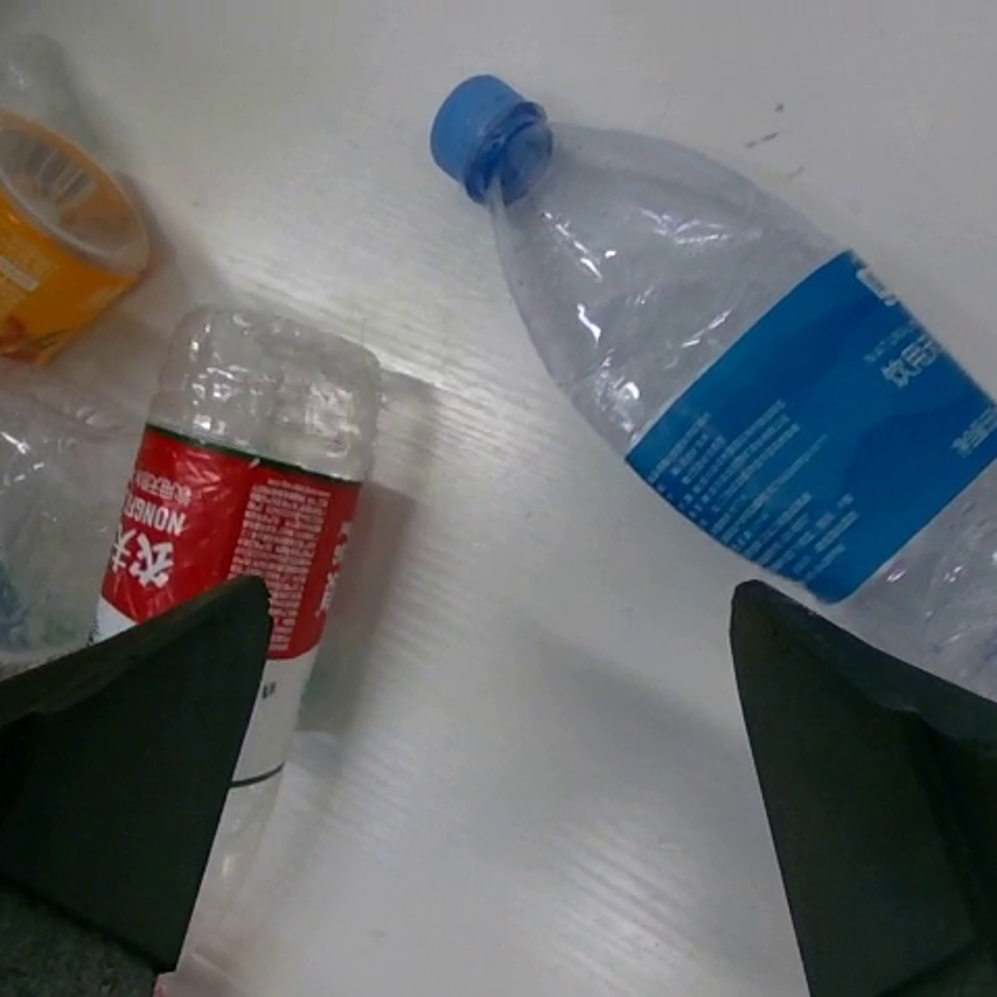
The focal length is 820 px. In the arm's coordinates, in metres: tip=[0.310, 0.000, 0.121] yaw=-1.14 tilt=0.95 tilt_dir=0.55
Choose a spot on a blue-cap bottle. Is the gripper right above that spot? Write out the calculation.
Blue-cap bottle: pixel (798, 395)
Going straight down, the gripper lands at: (567, 576)
Offset right in the picture: about 0.062 m
Offset up in the picture: about 0.046 m
Picture right, in the arm's axes = (cos(yaw), sin(yaw)) = (cos(-1.14), sin(-1.14)) = (0.418, -0.909)
Picture up, in the arm's axes = (-sin(yaw), cos(yaw)) = (0.909, 0.418)
Move = offset right * picture right + offset up * picture up = 0.062 * (0.418, -0.909) + 0.046 * (0.909, 0.418) = (0.068, -0.037) m
Target = tip + move = (0.310, 0.000) + (0.068, -0.037) = (0.378, -0.037) m
Length of the move = sqrt(0.068^2 + (-0.037)^2) = 0.077 m
Lined up (within 0.02 m)? 0.077 >= 0.02, so no
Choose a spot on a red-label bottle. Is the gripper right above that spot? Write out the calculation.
Red-label bottle: pixel (252, 520)
Going straight down, the gripper lands at: (567, 576)
Offset right in the picture: about -0.075 m
Offset up in the picture: about 0.016 m
Picture right, in the arm's axes = (cos(yaw), sin(yaw)) = (cos(-1.14), sin(-1.14)) = (0.418, -0.909)
Picture up, in the arm's axes = (-sin(yaw), cos(yaw)) = (0.909, 0.418)
Move = offset right * picture right + offset up * picture up = -0.075 * (0.418, -0.909) + 0.016 * (0.909, 0.418) = (-0.017, 0.075) m
Target = tip + move = (0.310, 0.000) + (-0.017, 0.075) = (0.293, 0.075) m
Length of the move = sqrt((-0.017)^2 + 0.075^2) = 0.077 m
Lined up (within 0.02 m)? 0.077 >= 0.02, so no
